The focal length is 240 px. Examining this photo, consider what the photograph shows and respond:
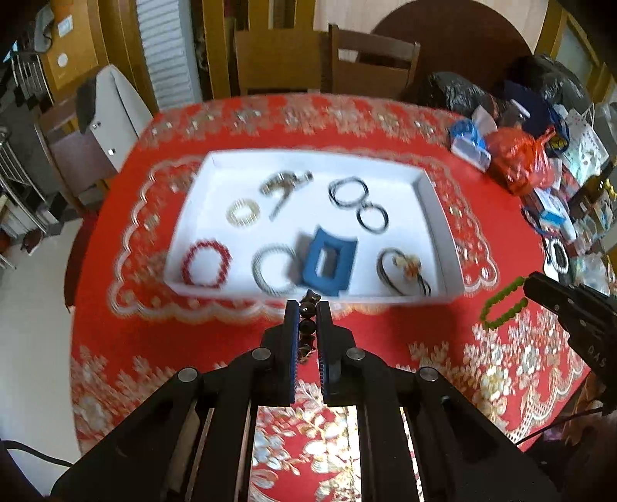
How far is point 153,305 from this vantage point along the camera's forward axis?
23.4cm

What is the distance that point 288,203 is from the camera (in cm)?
31.5

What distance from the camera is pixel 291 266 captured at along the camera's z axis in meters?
0.268

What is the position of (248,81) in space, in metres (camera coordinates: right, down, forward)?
(-0.233, -0.692, 0.763)

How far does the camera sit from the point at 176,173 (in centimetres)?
33.9

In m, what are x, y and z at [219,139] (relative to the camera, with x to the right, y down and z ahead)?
(-0.160, -0.212, 0.388)

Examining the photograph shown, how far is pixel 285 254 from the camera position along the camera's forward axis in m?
0.275

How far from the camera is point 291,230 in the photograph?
29.3cm

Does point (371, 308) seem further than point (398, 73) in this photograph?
No

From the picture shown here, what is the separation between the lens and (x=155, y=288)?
0.244 meters

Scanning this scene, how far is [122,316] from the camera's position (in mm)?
221

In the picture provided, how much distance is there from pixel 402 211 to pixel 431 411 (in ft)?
1.043

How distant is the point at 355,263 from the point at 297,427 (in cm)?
19.4

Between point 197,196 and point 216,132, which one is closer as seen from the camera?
point 197,196

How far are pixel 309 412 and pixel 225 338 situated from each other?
0.375ft

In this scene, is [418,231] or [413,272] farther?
[418,231]

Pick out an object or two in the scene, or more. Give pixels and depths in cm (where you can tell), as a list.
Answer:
- shallow white cardboard tray (428, 185): 32.3 cm
- dark brown beaded bracelet (307, 321)

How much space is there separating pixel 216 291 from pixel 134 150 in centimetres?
40.2
